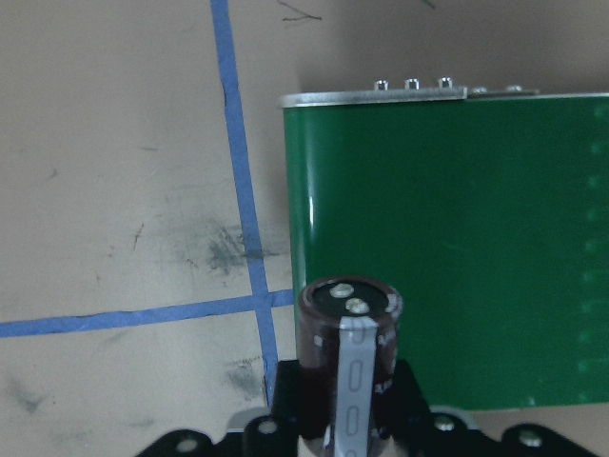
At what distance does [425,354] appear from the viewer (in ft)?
0.703

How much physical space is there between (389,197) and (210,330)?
0.155 meters

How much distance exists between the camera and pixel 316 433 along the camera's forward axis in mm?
132

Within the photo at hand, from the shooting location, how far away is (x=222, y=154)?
0.875 ft

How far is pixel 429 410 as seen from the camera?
0.121 m

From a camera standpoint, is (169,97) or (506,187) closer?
(506,187)

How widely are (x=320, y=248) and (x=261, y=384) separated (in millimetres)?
135

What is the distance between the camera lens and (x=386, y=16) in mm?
253

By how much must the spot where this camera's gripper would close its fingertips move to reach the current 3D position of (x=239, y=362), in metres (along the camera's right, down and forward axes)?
(-0.058, 0.031, 0.131)

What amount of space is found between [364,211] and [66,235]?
0.629ft

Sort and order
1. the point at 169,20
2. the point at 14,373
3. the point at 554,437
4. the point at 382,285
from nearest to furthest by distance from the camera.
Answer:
1. the point at 554,437
2. the point at 382,285
3. the point at 169,20
4. the point at 14,373

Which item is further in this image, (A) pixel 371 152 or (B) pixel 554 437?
(A) pixel 371 152

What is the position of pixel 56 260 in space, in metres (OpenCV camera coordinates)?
(-0.159, 0.021, 0.278)

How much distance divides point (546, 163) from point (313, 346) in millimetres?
145

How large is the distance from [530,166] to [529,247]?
3.8 cm

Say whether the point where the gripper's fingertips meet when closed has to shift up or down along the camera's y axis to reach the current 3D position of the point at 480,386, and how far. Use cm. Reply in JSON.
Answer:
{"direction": "down", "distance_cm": 1.9}

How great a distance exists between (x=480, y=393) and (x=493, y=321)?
3.7 centimetres

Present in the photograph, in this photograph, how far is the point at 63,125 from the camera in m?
0.263

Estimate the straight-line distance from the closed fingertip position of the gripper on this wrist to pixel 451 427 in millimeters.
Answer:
56

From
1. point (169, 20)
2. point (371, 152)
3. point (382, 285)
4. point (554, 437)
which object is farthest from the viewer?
point (169, 20)

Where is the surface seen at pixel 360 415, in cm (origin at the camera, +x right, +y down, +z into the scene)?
(1.5, 5.5, 12.9)

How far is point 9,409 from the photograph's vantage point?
296 millimetres

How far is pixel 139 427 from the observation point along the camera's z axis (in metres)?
0.299

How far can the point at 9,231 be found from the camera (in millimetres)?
274

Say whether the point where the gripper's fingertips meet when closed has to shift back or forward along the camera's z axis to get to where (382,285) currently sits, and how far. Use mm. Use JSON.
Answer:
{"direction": "back", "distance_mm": 19}

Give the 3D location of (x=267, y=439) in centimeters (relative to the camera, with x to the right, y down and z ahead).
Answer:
(-1.0, 5.2, 10.8)

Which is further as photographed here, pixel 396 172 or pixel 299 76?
pixel 299 76
